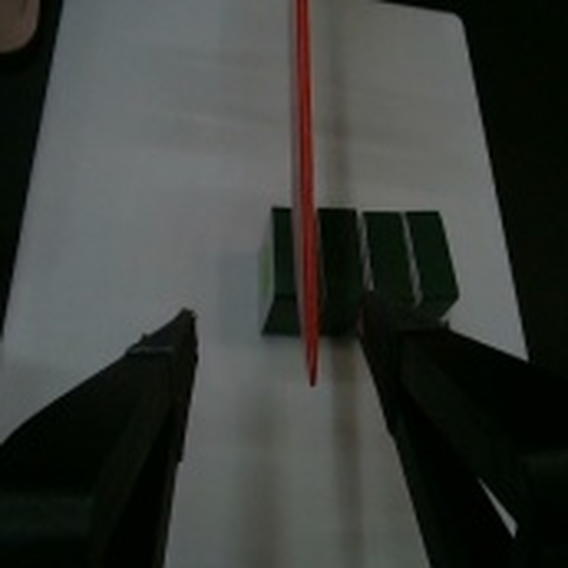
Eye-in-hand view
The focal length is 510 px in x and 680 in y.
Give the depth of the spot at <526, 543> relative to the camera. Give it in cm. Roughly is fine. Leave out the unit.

8

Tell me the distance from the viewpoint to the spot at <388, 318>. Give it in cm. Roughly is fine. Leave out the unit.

13

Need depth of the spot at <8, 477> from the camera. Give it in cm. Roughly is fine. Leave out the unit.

7

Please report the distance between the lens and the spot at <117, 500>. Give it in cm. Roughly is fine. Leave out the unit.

8

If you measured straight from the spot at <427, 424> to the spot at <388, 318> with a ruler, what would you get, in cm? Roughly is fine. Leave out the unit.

2

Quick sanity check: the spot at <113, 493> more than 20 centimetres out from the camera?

Nope.

